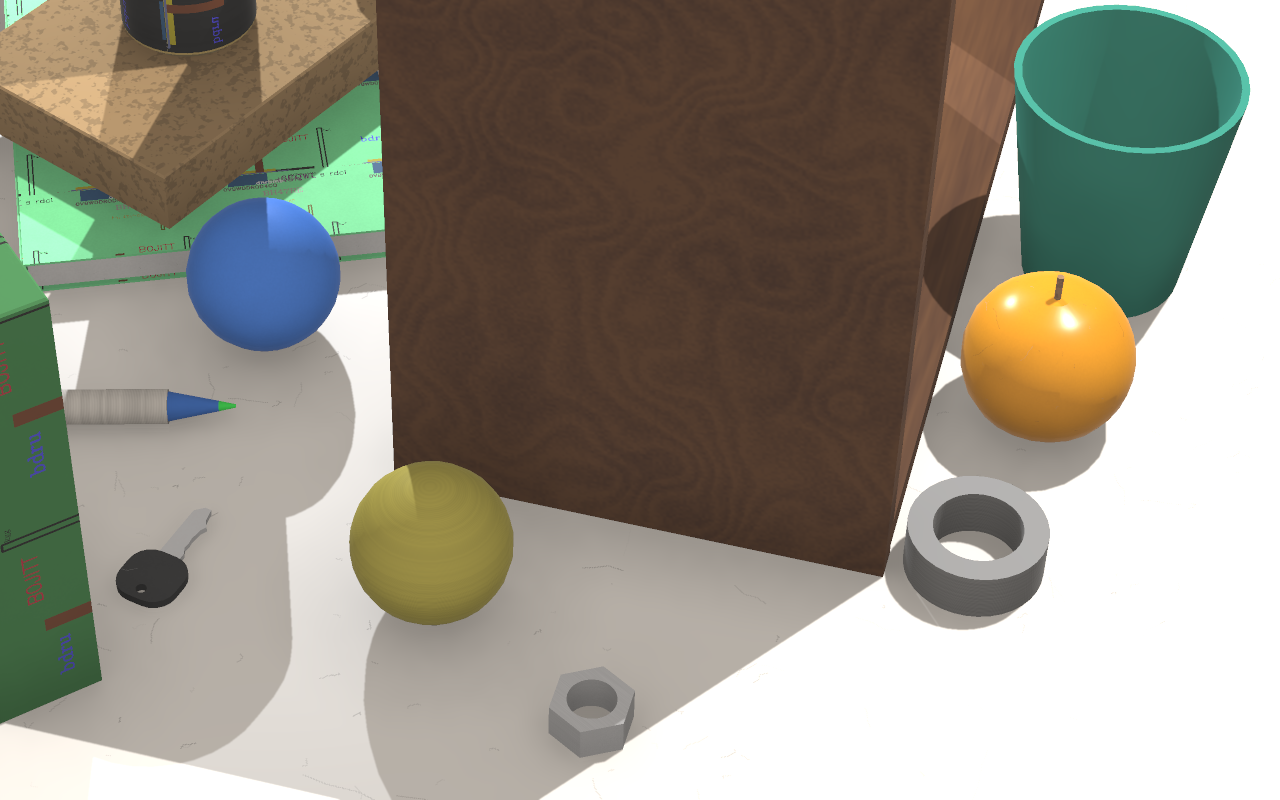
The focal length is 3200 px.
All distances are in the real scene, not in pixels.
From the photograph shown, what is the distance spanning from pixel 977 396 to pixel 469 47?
0.254 meters

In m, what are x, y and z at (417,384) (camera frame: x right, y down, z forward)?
(-0.078, -0.005, 1.117)

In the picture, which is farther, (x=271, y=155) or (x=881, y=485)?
(x=271, y=155)

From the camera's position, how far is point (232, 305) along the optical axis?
1.160 metres

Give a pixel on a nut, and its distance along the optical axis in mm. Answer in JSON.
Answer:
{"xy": [591, 694], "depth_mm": 1074}

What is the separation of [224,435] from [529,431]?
0.121 meters

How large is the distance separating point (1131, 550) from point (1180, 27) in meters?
0.207

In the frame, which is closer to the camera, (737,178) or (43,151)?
(737,178)

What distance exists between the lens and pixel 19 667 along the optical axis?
105.3 cm

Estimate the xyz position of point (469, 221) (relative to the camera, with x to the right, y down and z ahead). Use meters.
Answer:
(-0.056, -0.059, 1.057)

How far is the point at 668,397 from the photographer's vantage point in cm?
109.0

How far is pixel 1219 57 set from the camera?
1.193 meters

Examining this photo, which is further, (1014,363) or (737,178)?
(1014,363)

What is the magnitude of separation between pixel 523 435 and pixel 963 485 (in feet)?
0.513

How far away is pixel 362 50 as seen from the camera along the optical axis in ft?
4.187

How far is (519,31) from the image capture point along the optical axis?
3.268 feet

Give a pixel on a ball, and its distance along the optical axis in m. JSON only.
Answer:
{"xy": [263, 274], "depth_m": 1.156}

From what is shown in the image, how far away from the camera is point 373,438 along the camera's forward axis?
116.5cm

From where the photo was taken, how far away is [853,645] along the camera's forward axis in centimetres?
110.1
